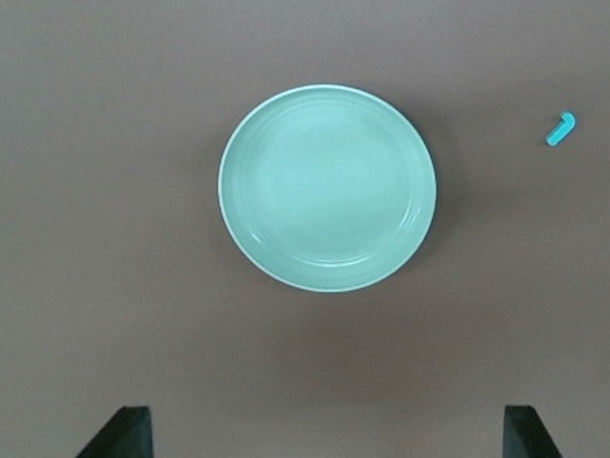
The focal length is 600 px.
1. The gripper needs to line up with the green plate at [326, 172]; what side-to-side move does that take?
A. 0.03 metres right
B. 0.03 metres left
B
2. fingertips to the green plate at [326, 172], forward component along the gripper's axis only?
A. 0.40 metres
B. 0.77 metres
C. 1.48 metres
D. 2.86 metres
A
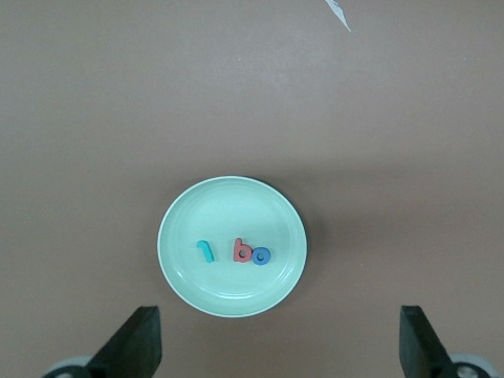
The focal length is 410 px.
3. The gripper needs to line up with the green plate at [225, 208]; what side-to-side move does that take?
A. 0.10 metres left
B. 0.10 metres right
A
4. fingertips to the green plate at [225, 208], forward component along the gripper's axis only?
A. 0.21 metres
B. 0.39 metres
B
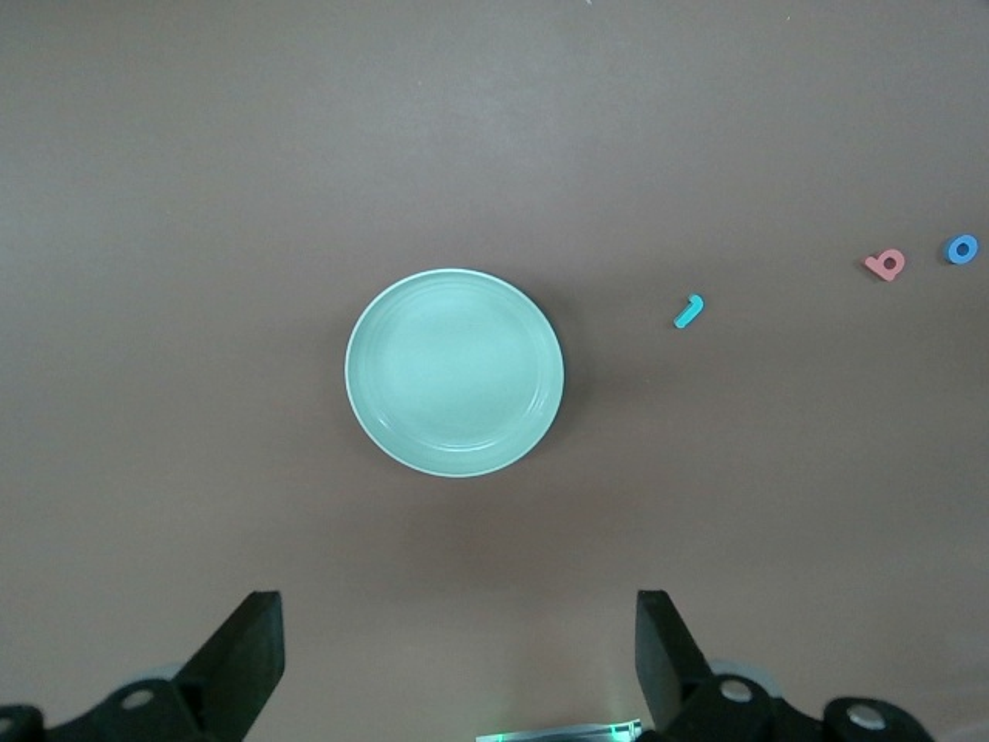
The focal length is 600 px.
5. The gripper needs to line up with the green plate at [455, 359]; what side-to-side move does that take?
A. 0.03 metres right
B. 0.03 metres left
B
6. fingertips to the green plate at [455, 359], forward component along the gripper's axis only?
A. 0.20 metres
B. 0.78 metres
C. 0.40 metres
C
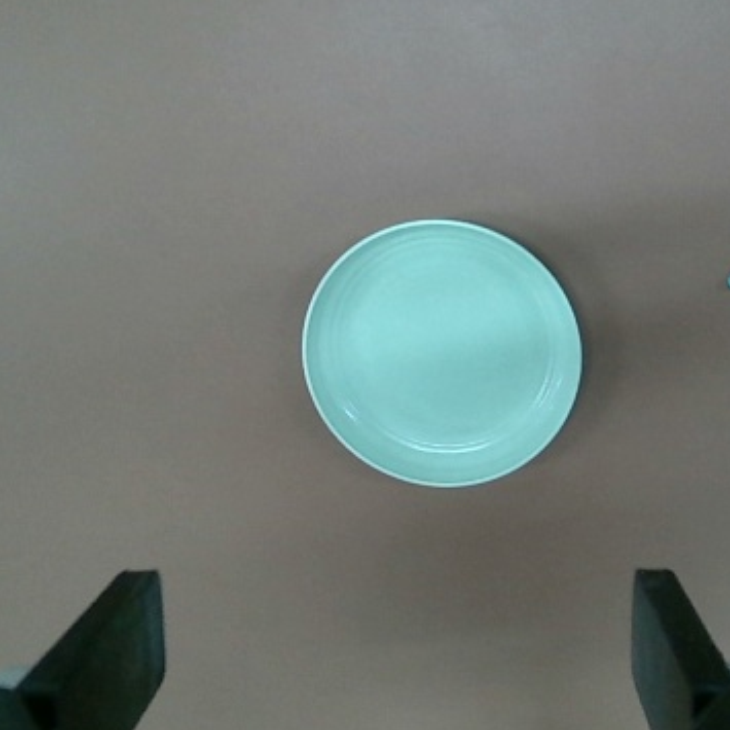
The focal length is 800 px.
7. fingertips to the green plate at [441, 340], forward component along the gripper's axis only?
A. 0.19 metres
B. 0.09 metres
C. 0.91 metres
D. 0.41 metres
D
